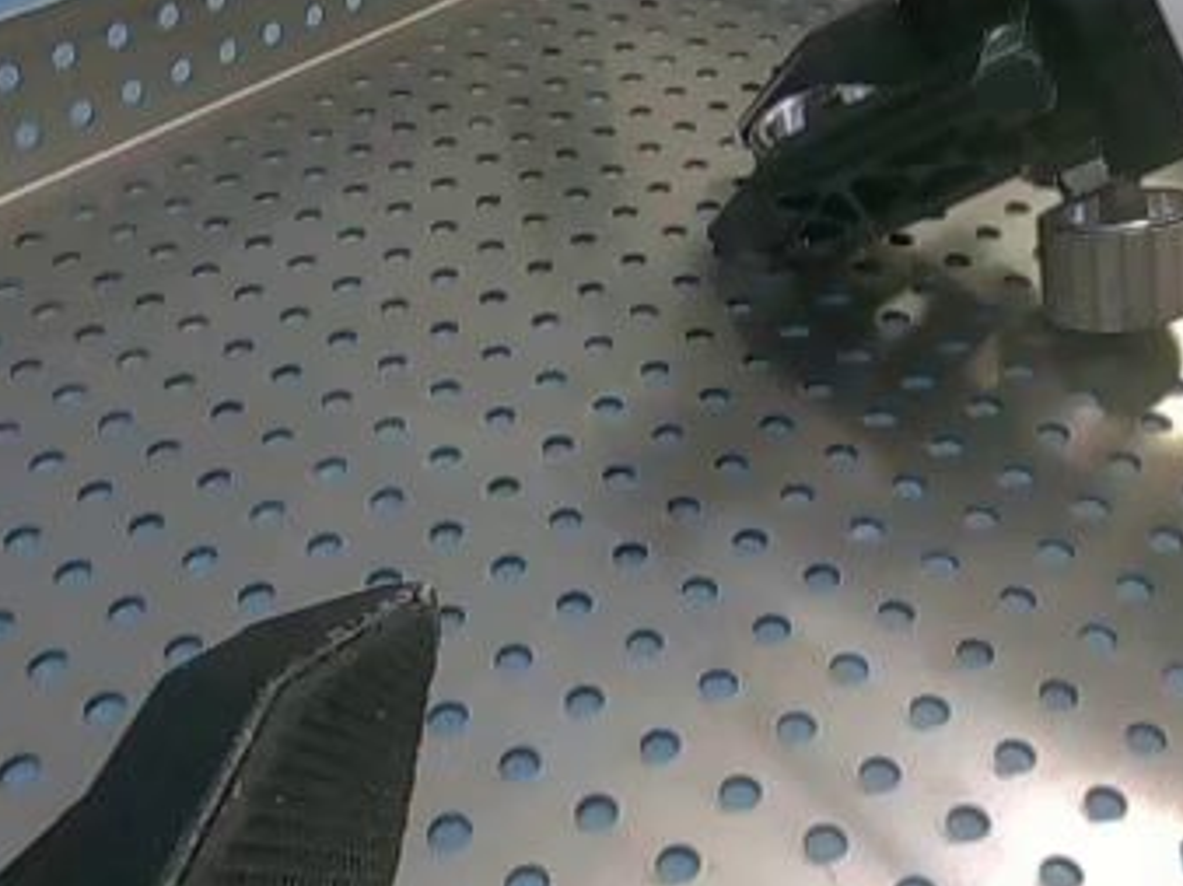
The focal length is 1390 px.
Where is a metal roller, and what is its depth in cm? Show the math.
Position in the image: (1121, 246)
Edge pixels: (1127, 180), (1127, 330)
Size in the image = 330 - 180 = 150 px
Actual size ≈ 3.1 cm
Distance from the camera = focal length * actual size / size in the image = 1390 * 3.1 / 150 = 28.7 cm
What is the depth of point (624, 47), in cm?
39.3
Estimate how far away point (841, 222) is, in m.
0.295
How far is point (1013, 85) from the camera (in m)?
0.251
